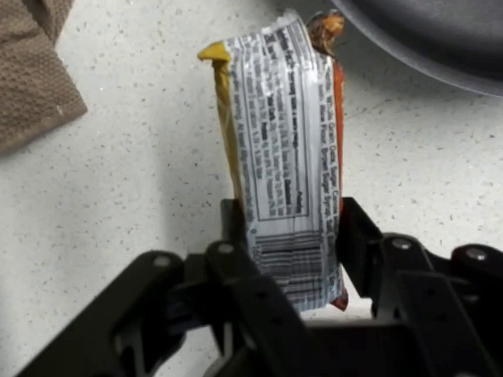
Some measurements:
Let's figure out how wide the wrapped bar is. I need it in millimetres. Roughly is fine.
roughly 39 millimeters
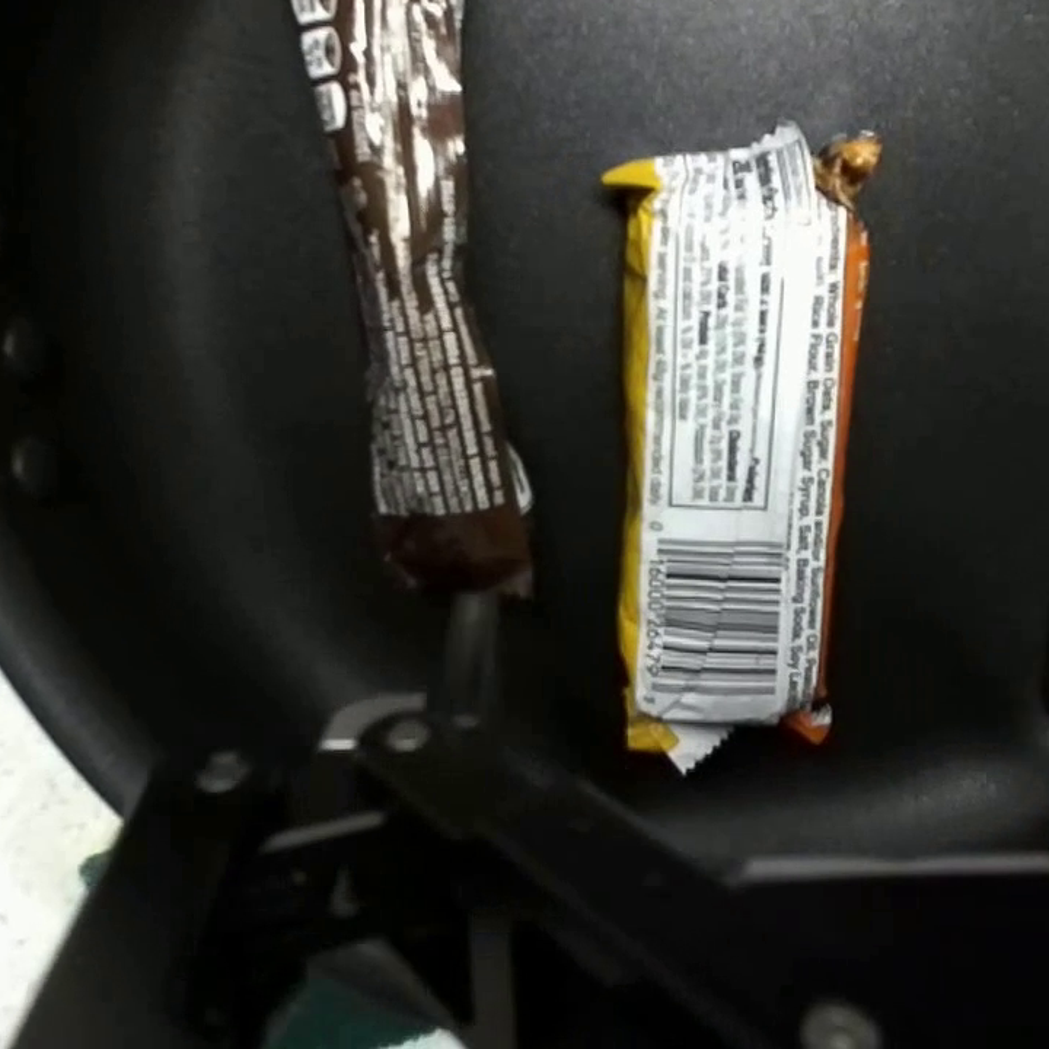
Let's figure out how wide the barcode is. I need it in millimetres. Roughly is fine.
roughly 22 millimeters
